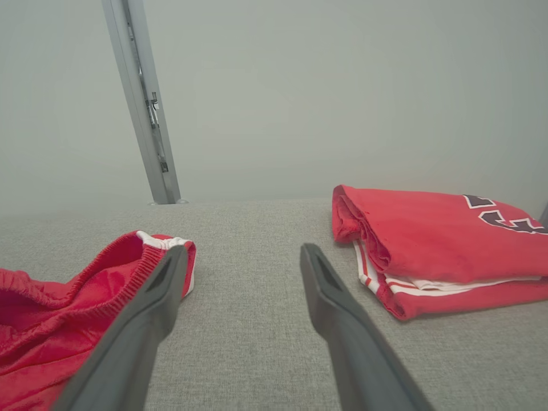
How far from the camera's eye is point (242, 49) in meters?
0.57

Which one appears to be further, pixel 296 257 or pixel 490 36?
pixel 490 36

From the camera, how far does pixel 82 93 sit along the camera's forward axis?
1.895 feet

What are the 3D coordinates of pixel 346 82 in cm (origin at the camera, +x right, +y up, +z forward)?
(15.2, 26.0, 61.6)

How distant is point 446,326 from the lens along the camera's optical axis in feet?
0.73

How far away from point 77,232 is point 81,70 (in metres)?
0.42

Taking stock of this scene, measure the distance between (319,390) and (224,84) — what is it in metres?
0.58

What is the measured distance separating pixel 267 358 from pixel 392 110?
0.61 m

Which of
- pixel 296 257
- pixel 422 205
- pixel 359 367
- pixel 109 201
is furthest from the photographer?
pixel 109 201

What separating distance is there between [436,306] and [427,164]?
56.9cm

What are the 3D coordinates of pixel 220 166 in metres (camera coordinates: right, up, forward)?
(-0.132, 0.096, 0.689)

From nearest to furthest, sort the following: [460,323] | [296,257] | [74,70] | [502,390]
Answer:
[502,390], [460,323], [296,257], [74,70]

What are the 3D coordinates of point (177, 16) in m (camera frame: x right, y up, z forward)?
(-0.191, 0.376, 0.536)

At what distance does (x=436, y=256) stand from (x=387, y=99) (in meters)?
0.48

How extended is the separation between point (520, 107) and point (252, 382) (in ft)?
2.63

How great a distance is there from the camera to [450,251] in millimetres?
266

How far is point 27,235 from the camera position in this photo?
33.9 centimetres

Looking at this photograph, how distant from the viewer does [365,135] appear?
0.67 metres

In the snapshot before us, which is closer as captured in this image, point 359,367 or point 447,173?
point 359,367

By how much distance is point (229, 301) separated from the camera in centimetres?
23.6

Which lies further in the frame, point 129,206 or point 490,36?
point 129,206

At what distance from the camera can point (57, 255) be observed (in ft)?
0.96

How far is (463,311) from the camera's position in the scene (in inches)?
9.28
